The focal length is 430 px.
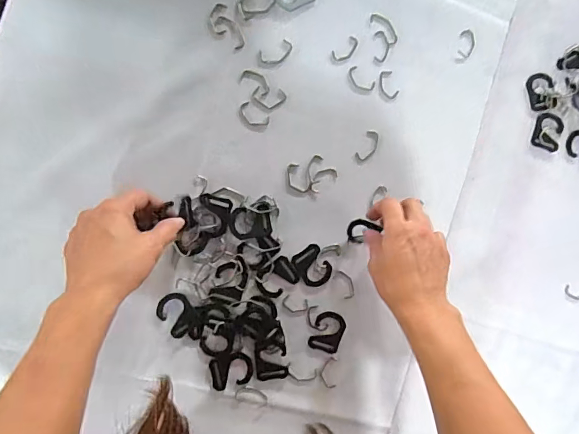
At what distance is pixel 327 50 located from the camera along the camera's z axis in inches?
18.54

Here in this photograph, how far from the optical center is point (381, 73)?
0.482 meters

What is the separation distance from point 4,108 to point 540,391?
2.172 feet

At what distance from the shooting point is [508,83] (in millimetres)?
502

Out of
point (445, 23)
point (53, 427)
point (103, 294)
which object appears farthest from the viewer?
point (445, 23)

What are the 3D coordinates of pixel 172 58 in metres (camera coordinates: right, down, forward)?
(-0.121, -0.166, 0.454)

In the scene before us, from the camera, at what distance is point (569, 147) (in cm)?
51.4

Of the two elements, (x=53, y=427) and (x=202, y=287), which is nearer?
(x=53, y=427)

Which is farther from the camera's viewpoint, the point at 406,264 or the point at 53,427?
the point at 406,264

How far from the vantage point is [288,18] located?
1.532 feet

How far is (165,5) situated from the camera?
1.488 feet

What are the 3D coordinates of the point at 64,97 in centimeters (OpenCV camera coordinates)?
(-22.4, -11.9, 43.9)

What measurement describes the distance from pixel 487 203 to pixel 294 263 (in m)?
0.240

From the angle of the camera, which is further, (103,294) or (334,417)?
(334,417)

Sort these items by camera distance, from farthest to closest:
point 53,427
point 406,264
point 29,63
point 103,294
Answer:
1. point 29,63
2. point 406,264
3. point 103,294
4. point 53,427

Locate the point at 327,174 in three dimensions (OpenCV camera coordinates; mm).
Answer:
(42, -46, 474)

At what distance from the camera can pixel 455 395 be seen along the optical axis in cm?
30.9

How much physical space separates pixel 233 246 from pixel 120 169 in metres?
0.138

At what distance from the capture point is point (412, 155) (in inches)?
19.22

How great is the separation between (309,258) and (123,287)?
205 mm

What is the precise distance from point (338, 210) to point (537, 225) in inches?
9.76

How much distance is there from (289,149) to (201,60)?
0.429 ft

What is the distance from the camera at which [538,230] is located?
0.511 meters
